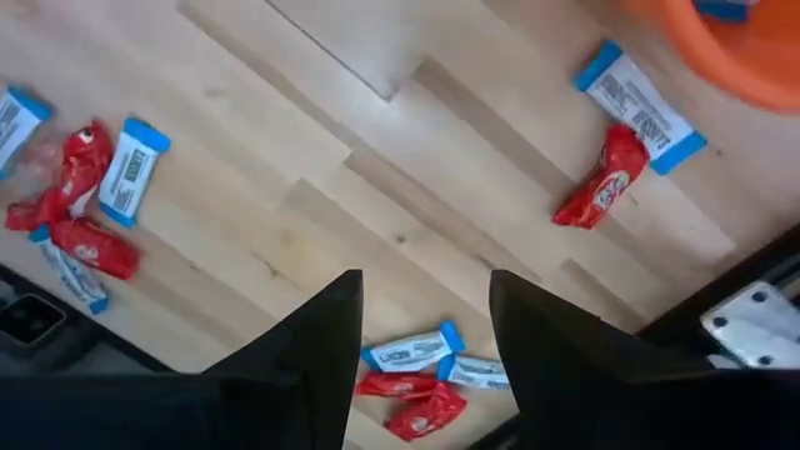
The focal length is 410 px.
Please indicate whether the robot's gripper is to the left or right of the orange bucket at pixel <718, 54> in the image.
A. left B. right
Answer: A
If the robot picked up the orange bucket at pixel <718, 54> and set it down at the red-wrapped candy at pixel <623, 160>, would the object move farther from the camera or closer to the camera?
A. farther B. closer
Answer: A
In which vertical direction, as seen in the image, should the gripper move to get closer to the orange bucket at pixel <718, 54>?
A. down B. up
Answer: B
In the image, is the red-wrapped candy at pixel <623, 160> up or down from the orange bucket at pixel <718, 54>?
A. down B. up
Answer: A
